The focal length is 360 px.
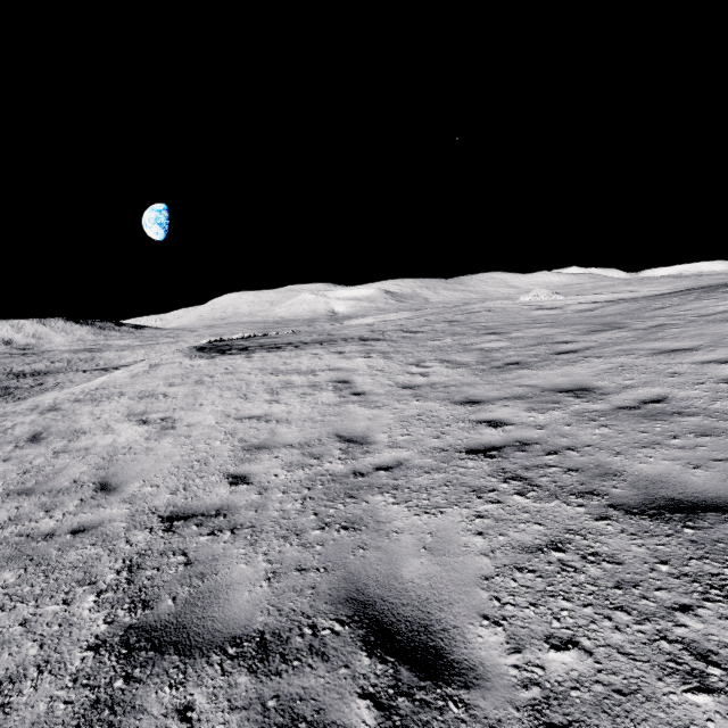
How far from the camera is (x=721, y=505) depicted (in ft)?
9.58

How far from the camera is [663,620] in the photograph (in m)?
2.10

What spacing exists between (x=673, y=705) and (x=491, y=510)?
73.8 inches

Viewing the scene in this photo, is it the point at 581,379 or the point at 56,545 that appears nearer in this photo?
the point at 56,545

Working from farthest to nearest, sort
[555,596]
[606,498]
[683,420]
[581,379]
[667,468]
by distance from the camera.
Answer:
[581,379]
[683,420]
[667,468]
[606,498]
[555,596]

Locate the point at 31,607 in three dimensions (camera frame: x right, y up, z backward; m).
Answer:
(-3.05, -2.24, -3.34)

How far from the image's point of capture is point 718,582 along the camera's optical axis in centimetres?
224

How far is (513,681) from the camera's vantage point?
1962mm

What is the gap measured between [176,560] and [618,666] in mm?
3743

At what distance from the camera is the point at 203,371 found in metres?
14.9

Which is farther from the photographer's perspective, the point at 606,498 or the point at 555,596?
the point at 606,498

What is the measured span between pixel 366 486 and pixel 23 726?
3.32m

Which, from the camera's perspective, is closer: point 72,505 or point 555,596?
point 555,596

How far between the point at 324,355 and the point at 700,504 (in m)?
12.0

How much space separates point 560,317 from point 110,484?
14992 mm

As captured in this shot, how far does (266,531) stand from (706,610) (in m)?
3.61

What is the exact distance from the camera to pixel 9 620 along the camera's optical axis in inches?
126

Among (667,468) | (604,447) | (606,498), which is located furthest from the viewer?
(604,447)

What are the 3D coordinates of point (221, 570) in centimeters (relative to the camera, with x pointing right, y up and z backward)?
(-134, -194, -343)

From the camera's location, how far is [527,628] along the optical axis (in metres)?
2.25

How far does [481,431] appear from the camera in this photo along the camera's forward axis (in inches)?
225

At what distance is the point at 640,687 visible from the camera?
1797 mm

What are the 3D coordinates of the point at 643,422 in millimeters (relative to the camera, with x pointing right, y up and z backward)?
(3695, -775, -4816)
